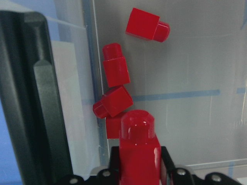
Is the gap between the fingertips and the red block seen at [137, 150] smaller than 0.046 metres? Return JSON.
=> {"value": true}
